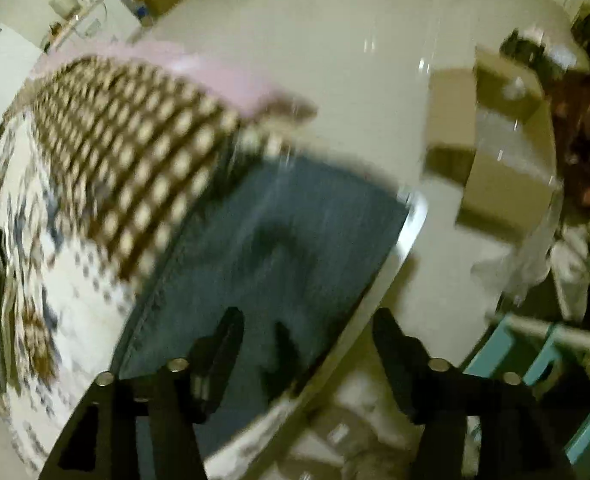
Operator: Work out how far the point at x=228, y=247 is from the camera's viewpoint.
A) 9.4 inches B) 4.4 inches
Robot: A)
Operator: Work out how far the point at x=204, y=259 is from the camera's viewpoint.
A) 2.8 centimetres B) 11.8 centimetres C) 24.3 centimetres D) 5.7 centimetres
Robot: C)
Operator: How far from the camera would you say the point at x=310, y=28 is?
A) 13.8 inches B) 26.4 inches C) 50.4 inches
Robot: B)
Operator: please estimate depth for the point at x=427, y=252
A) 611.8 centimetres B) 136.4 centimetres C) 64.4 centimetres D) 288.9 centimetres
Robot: C)
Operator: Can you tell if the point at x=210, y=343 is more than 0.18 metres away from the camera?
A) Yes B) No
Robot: B)
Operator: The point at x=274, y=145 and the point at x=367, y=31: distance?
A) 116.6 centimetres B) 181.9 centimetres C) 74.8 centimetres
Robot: C)
